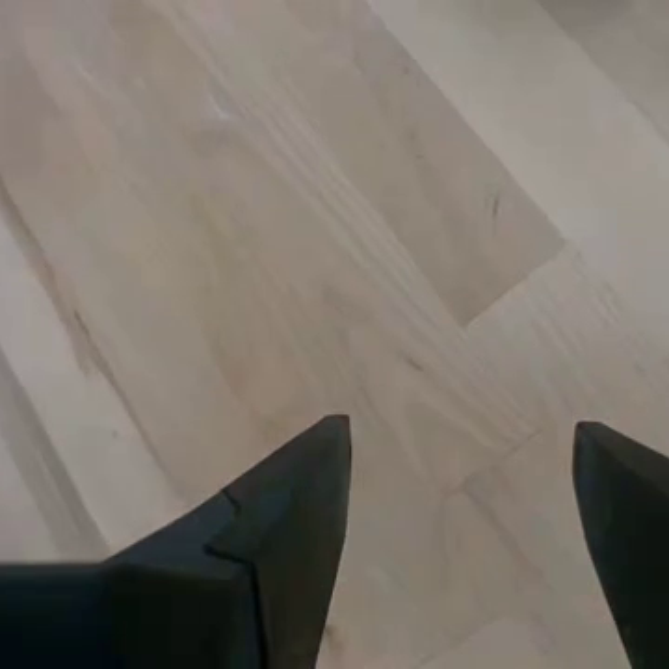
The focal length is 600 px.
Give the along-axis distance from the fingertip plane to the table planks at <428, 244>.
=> The table planks at <428, 244> are 130 millimeters ahead.
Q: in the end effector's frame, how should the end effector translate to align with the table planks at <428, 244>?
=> It needs 4 millimeters left and 9 millimeters up.
